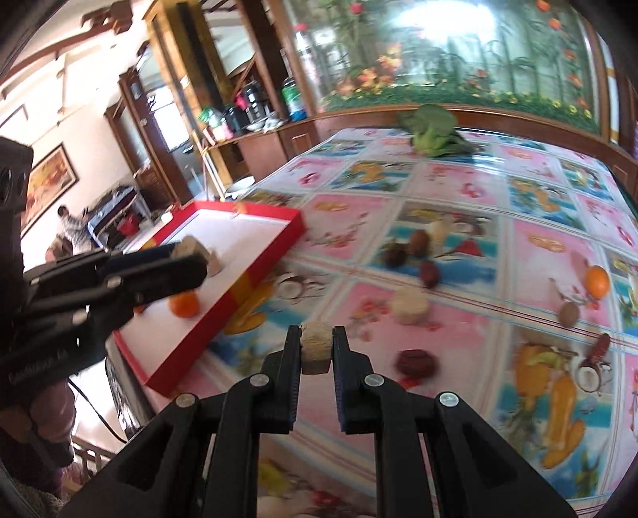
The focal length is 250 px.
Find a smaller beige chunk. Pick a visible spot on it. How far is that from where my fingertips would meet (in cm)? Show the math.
Where the fingertips would meet: pixel (318, 337), depth ≈ 12.9 cm
Smaller beige chunk: pixel (315, 340), depth ≈ 10.5 cm
Forward = object depth - fingertip depth = 10.5 - 12.9 = -2.4 cm
Right of the fingertips ≈ -0.1 cm
Down from the fingertips ≈ -0.5 cm
Distance = √(forward² + right² + down²) = √((-2.4)² + (-0.1)² + (-0.5)²) = 2.5 cm
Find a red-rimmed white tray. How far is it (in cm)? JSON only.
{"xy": [160, 346], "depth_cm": 21.6}
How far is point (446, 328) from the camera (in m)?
0.162
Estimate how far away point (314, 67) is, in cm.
112.3
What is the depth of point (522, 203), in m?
0.233
